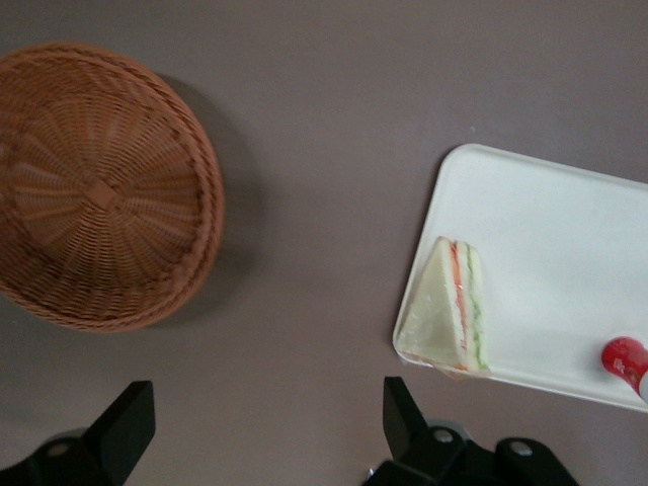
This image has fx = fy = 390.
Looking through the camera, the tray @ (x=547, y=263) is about 0.459 m away.
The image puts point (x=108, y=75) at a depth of 0.382 m.
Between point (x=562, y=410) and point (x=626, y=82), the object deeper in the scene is point (x=562, y=410).
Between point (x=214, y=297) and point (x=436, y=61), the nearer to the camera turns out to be point (x=436, y=61).
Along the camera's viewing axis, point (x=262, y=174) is 0.445 m out.
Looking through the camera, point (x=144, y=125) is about 0.420 m away.
